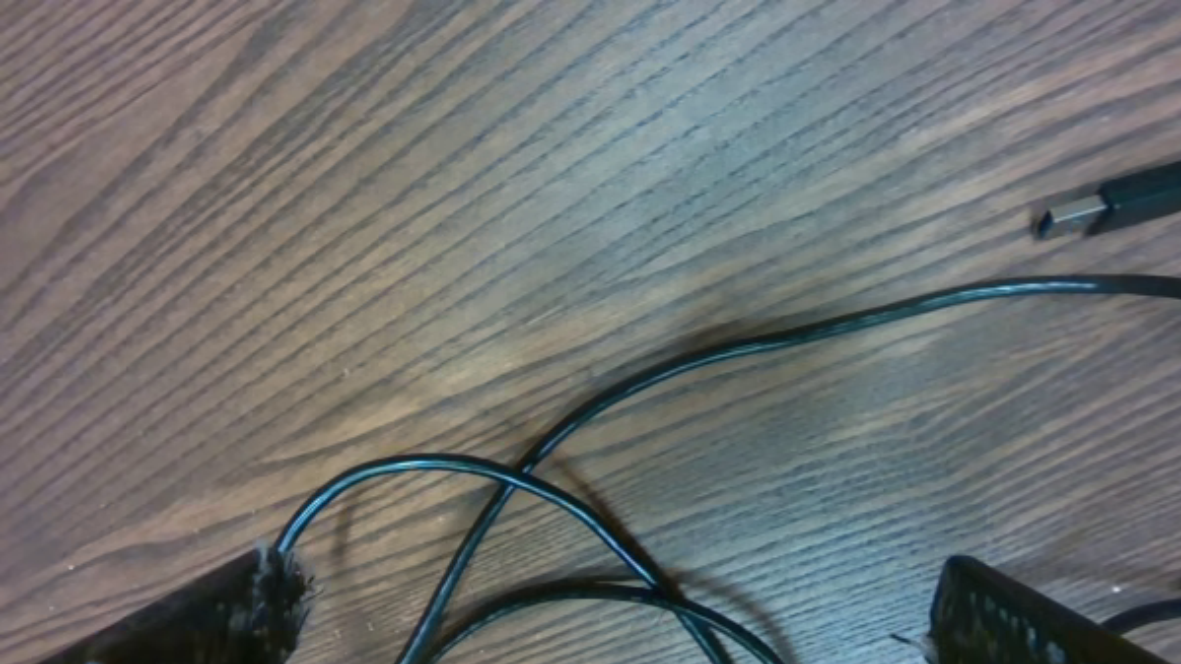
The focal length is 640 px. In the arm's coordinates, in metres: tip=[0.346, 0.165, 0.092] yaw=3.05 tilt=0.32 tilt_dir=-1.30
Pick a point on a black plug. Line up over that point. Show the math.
Black plug: at (1154, 194)
Where the gripper would land: (664, 424)
Offset right in the image ≈ 0.125 m
Offset up in the image ≈ 0.067 m
Image right, in the arm's axes = (cos(yaw), sin(yaw)) = (cos(3.05), sin(3.05)) = (-0.996, 0.091)
Image up, in the arm's axes = (-sin(yaw), cos(yaw)) = (-0.091, -0.996)
Move = offset right · image right + offset up · image up = 0.125 · (-0.996, 0.091) + 0.067 · (-0.091, -0.996) = (-0.131, -0.055) m
New position = tip + move = (0.346, 0.165) + (-0.131, -0.055) = (0.215, 0.110) m
Length of the move = √((-0.131)² + (-0.055)²) = 0.142 m
Lined up already (within 0.02 m)? 0.142 ≥ 0.02, so no
